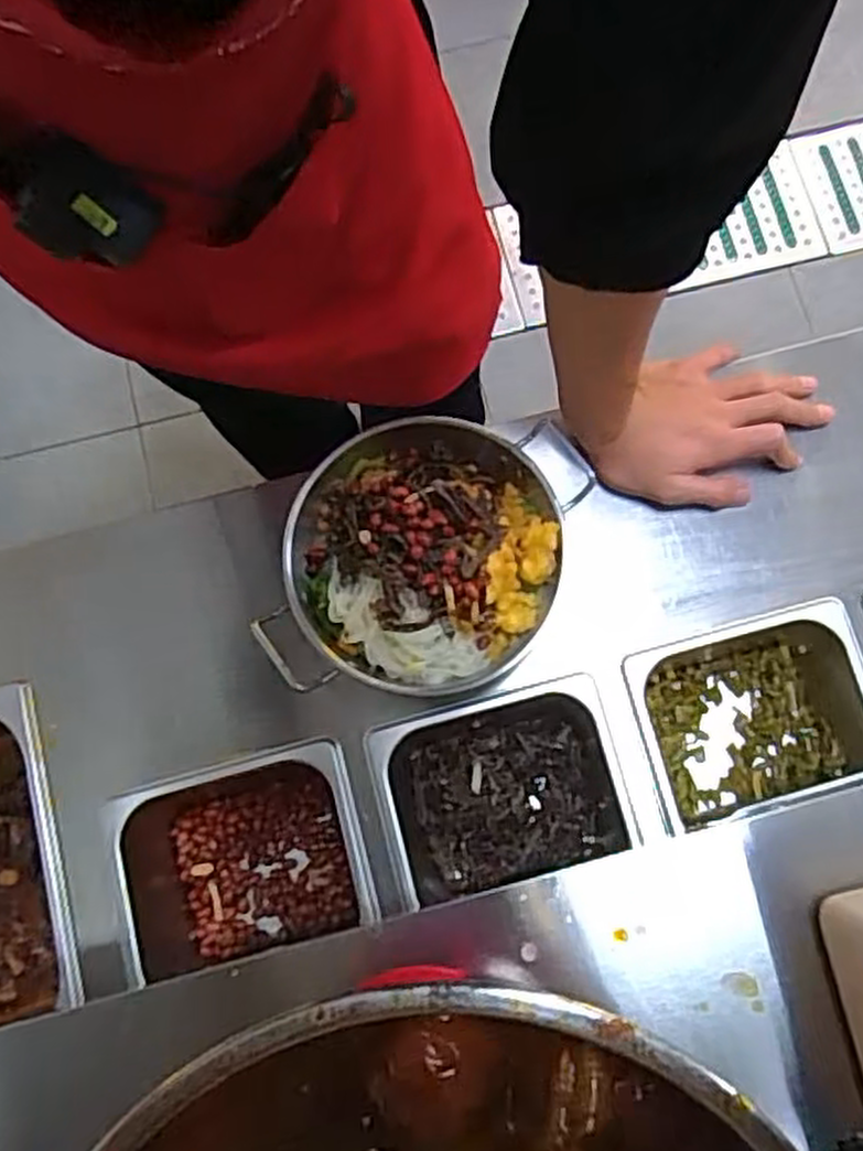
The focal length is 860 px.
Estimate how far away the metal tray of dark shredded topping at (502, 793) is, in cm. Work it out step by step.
Edge pixels: (379, 817), (615, 751)
Actual span ≈ 18.4 cm
Apparent span = sqrt((615 - 379)^2 + (817 - 751)^2) = 245 px
Depth = focal length * actual span / apparent span = 860 * 18.4 / 245 = 64.6 cm
